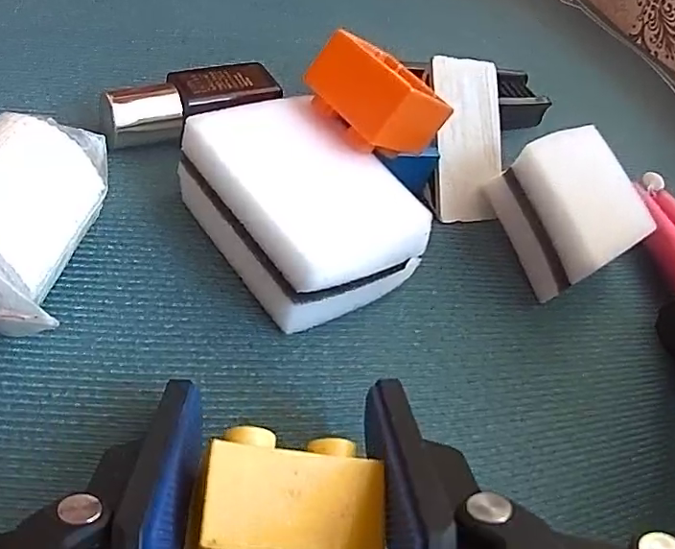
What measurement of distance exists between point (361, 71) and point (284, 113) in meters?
0.025

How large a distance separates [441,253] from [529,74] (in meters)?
0.181

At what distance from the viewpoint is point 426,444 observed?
0.097 meters

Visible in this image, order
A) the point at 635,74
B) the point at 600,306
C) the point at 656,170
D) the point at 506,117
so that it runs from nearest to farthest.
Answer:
the point at 600,306, the point at 506,117, the point at 656,170, the point at 635,74

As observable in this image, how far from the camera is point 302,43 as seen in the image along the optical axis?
0.822ft

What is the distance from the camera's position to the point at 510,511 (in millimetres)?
78

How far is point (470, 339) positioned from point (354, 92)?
3.02 inches

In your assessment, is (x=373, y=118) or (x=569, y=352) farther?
(x=569, y=352)

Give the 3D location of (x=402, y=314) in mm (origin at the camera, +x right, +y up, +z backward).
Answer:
(18, -11, -165)

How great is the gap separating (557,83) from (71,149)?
28.2 centimetres

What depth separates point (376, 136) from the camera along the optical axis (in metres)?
0.153

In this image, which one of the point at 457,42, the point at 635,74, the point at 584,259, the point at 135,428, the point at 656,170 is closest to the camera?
the point at 135,428

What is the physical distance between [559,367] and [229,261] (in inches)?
4.07

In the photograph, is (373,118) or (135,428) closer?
(135,428)

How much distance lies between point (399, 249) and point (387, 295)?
0.075ft

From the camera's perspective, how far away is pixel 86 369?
0.406 feet

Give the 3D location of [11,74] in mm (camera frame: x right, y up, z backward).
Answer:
(-117, 72, -180)

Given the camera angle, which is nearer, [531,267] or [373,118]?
[373,118]

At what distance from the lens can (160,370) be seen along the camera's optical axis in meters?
0.130

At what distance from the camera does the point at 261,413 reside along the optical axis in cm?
13.2

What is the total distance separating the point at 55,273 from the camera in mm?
115

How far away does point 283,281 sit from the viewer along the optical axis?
140mm

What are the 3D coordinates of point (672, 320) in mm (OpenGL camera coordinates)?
(121, -17, -187)
